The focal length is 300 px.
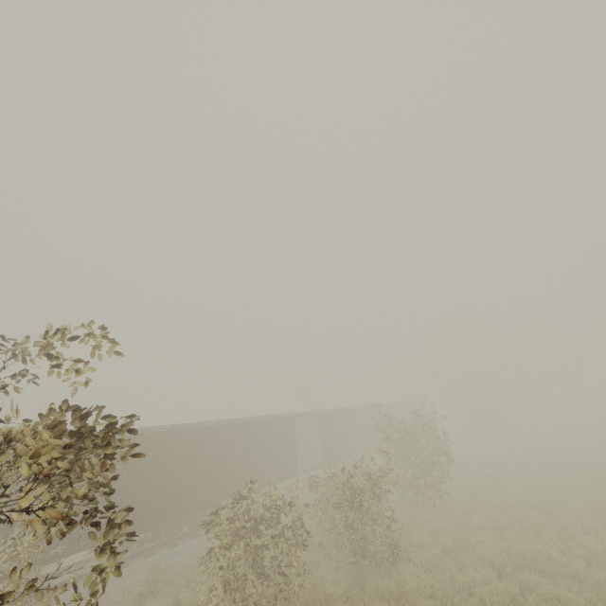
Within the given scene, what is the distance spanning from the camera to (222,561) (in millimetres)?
7363

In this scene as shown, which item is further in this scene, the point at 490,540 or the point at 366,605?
the point at 490,540

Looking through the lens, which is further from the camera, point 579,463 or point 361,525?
point 579,463

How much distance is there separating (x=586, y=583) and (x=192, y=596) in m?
11.4

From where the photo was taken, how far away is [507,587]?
342 inches

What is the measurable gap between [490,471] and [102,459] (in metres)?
26.1

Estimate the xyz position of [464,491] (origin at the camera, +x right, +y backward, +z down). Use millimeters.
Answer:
(9191, -17250, 10754)

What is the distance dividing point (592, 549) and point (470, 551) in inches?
145

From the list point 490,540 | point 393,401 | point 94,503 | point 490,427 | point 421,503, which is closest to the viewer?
point 94,503

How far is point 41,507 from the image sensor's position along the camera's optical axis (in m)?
2.23

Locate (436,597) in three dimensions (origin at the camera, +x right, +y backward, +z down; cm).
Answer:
(388, -877, 854)

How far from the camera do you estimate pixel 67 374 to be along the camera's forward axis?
3.30 metres

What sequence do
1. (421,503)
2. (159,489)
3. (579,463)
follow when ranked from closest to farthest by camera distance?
(159,489) → (421,503) → (579,463)

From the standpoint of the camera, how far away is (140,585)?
1071 cm

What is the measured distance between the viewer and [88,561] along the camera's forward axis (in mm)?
12438

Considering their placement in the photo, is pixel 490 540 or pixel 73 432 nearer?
pixel 73 432

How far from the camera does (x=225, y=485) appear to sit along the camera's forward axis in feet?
51.2

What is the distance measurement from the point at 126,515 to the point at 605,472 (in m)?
26.8

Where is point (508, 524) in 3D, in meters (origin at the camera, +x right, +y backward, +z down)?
(8.70, -12.80, 9.34)

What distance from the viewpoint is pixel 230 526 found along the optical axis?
326 inches

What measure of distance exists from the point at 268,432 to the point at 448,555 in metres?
10.7
